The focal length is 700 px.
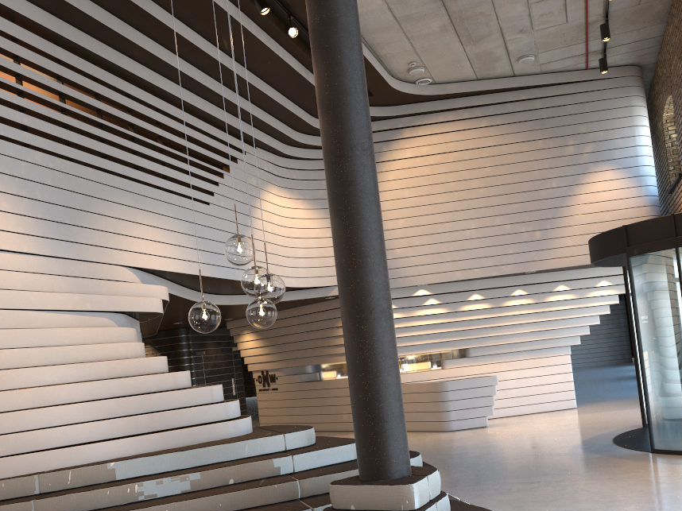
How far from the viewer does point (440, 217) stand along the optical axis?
1290 cm

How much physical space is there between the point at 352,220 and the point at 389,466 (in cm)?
172

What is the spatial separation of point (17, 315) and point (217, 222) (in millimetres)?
4176

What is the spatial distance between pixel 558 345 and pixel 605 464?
6.17 metres

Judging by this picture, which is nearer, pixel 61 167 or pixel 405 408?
pixel 61 167

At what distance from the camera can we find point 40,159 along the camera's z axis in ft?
23.1

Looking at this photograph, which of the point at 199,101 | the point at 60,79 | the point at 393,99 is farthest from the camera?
the point at 393,99

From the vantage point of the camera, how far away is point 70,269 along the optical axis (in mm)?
7155

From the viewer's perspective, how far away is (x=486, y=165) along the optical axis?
1292cm

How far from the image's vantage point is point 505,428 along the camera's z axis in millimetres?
11934

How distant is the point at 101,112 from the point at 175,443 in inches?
158

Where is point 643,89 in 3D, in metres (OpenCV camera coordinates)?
(5.43, -2.96, 12.95)

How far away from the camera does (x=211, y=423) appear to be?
22.4 ft

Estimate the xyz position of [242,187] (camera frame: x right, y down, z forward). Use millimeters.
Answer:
(-1555, -1049, 11188)

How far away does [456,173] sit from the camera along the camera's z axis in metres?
13.0

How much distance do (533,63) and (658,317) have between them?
18.8 ft

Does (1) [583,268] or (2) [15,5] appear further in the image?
(1) [583,268]

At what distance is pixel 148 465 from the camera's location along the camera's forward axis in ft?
19.6

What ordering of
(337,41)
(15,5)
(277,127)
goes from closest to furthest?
(337,41) < (15,5) < (277,127)

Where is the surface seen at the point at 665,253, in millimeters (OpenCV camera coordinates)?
(3760, -14, 8159)

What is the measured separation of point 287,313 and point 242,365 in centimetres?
262

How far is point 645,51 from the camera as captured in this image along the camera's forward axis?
40.5ft

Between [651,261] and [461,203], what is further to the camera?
[461,203]
